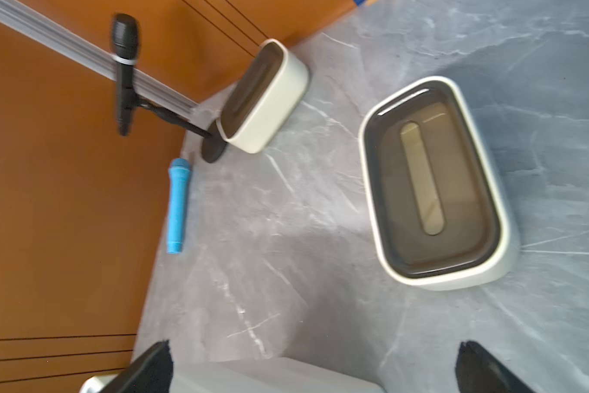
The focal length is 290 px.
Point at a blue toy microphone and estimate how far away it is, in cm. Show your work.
Position in the image: (179, 203)
Opposite edges: (177, 253), (180, 158)
Span in pixels = sqrt((180 - 177)^2 + (253 - 158)^2) = 95 px
Real span: about 23.3 cm
Distance = focal length * real span / span in pixels = 290 * 23.3 / 95 = 71.1 cm
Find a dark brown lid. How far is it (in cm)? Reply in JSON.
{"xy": [434, 181], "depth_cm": 29.3}
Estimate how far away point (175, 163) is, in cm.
76.9
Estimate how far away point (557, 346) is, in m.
0.247
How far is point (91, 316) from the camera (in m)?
0.703
